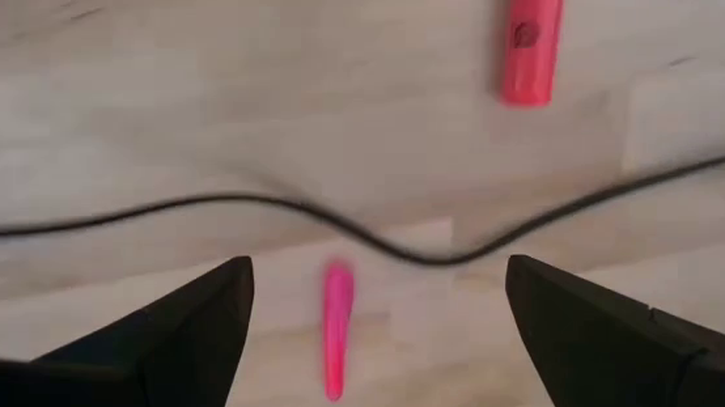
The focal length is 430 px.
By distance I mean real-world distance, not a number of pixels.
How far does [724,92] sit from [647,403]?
0.179 m

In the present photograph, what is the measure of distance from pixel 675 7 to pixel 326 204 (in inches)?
6.23

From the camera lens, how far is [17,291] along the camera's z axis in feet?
0.627

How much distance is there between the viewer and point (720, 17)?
6.71 inches

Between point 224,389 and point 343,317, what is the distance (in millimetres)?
124

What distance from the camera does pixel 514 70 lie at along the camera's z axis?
15.8 centimetres

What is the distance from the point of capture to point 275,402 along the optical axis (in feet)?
0.782

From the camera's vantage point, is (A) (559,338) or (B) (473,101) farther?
(B) (473,101)

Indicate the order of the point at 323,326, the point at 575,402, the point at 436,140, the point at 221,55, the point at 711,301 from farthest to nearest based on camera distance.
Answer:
the point at 711,301 → the point at 323,326 → the point at 436,140 → the point at 221,55 → the point at 575,402

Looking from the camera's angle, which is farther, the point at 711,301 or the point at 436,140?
the point at 711,301

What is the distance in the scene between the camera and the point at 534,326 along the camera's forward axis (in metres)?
0.095

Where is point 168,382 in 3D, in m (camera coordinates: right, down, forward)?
(-0.030, 0.027, 0.063)

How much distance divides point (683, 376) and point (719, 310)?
9.45 inches

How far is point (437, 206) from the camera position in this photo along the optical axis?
7.63 inches

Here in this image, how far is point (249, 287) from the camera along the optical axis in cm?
10.1

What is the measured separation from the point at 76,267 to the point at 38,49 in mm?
96

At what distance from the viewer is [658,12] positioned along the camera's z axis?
167mm

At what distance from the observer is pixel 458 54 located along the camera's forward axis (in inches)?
6.54

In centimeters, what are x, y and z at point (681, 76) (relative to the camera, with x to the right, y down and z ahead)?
(13.2, -5.3, 17.9)

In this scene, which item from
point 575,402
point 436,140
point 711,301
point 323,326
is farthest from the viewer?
point 711,301

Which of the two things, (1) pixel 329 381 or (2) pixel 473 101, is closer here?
(2) pixel 473 101

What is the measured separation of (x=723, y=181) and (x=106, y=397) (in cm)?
25.5

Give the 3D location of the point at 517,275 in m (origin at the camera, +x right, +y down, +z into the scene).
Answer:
(0.037, 0.017, 0.104)
